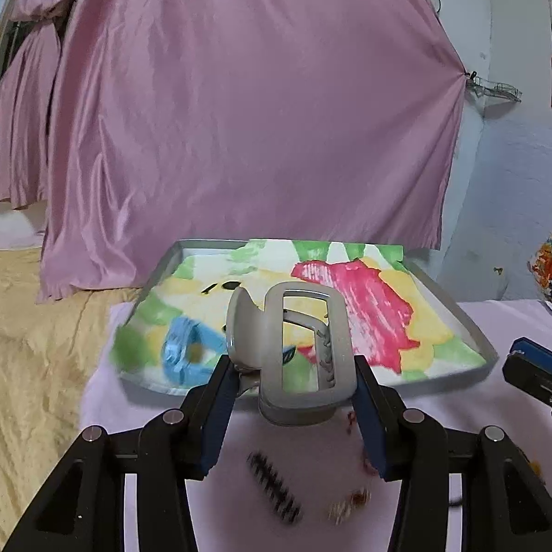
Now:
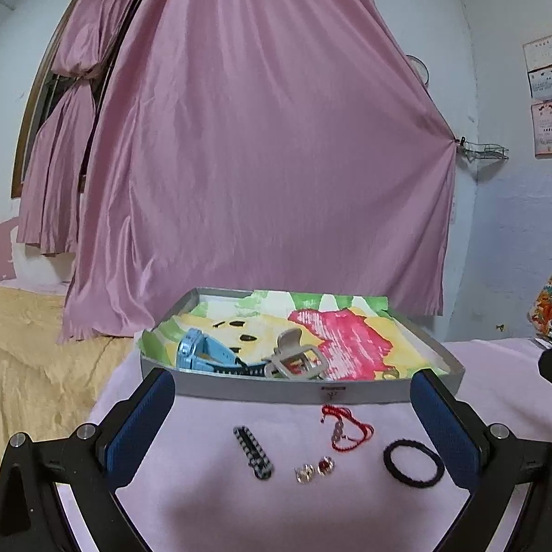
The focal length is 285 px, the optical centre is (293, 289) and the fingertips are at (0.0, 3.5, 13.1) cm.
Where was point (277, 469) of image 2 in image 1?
[303, 507]
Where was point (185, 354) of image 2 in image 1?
[172, 361]
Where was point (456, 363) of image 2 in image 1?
[485, 341]
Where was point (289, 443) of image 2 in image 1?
[314, 465]
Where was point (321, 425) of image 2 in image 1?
[348, 438]
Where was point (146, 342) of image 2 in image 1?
[122, 342]
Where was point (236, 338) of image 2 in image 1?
[232, 308]
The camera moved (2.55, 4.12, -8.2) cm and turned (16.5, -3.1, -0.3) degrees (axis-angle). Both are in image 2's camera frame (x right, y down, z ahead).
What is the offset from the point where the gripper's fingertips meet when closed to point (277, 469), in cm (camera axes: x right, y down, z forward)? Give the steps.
Match in image 1: (303, 507)
Lens distortion: too large to triangulate
Depth: about 18.0 cm
Right of the camera: about -1.2 cm
Down from the camera: about 13.2 cm
Offset = (right, down, depth) - fingertips = (-1.2, 13.2, 18.0) - (0.0, 3.5, 13.1) = (-1.2, 9.7, 4.9) cm
Between the fingers? no
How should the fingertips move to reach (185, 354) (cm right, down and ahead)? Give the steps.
Match in image 1: (172, 361)
Lens distortion: large, but it has little effect on this depth
With the camera's turn undone = (172, 361) rotated by (-16.5, 3.1, 0.3) degrees = (176, 454)
Parallax in y = 454 - 354 = 100 px
Pixels from centre = 454 - 289 = 165 px
Depth = (focal length * move down - pixels from centre * move ahead) / parallax = (285 * 4.12 - 165 * (-8.2)) / 100 = (1174.2 - (-1353)) / 100 = 2527.2 / 100 = 25.3 cm
Right of the camera: about -10.2 cm
Down from the camera: about 6.1 cm
Offset = (right, down, depth) - fingertips = (-10.2, 6.1, 25.3) - (0.0, 3.5, 13.1) = (-10.2, 2.6, 12.2) cm
Between the fingers? no
